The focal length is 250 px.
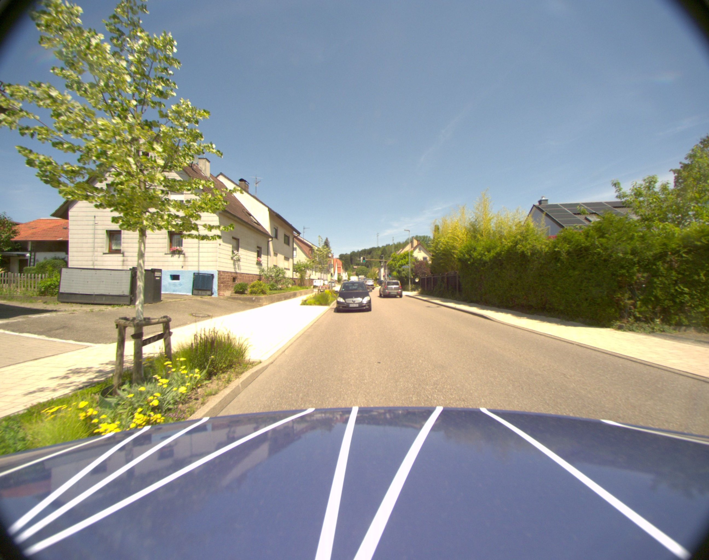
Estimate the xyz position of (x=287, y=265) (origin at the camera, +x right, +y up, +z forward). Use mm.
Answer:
(-7931, 1953, 28741)

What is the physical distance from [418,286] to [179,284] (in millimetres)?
25936

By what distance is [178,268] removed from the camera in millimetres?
14657

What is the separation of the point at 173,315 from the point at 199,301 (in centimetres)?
366

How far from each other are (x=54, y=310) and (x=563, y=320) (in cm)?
1730

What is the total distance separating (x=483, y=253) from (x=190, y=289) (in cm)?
1649

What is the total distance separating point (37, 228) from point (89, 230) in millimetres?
13443

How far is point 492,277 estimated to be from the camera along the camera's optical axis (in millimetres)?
12000

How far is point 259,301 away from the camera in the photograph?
14705mm

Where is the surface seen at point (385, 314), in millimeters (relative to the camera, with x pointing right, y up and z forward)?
(1465, -1558, 12308)

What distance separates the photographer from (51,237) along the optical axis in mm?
19705

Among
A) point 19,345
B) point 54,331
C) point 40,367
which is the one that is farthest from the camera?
point 54,331

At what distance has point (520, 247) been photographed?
10.0m

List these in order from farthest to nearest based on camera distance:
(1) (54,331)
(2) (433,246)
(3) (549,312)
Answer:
(2) (433,246)
(3) (549,312)
(1) (54,331)

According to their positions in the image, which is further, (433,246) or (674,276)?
(433,246)

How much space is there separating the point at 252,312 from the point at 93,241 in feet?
36.7

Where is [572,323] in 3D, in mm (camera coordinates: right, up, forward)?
(6715, -1243, 7721)

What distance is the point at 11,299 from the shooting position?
9366 mm

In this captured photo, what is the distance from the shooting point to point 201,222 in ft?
9.05

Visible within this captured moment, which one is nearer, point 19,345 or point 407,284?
point 19,345

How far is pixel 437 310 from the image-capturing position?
13.6 m

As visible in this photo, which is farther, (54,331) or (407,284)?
(407,284)

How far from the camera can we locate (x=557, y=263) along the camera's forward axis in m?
8.38
